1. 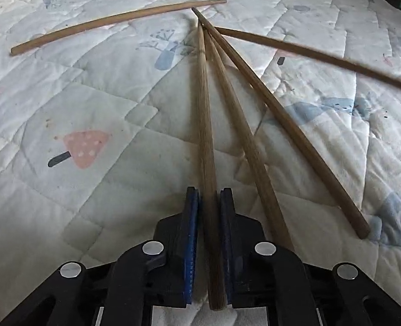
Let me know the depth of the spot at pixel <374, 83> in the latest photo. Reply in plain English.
Somewhere near 19.3 centimetres.
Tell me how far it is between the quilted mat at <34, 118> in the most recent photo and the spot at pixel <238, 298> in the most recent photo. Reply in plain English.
Estimated: 16.2 centimetres.
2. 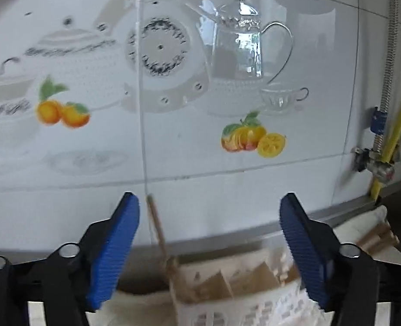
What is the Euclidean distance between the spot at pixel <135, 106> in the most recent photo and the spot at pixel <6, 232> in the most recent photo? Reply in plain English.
About 27.7 centimetres.
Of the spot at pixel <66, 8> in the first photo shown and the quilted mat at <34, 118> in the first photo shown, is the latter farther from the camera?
no
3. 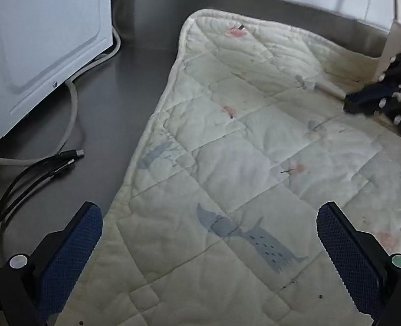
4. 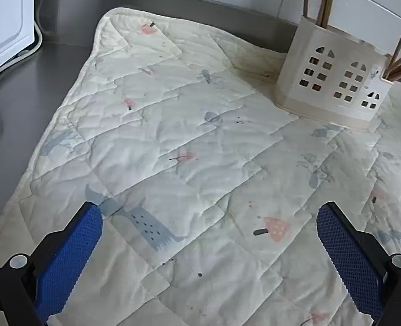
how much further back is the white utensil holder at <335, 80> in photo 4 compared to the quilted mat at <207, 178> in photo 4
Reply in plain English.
Around 9.3 centimetres deeper.
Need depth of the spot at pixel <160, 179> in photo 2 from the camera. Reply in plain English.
Maybe 34.3 centimetres.
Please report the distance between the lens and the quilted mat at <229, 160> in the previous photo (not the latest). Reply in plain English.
25.0 centimetres, roughly.
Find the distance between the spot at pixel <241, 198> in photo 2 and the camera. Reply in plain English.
Around 39.3 centimetres.
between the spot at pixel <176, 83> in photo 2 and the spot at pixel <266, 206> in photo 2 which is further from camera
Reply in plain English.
The spot at pixel <266, 206> in photo 2 sits farther back.
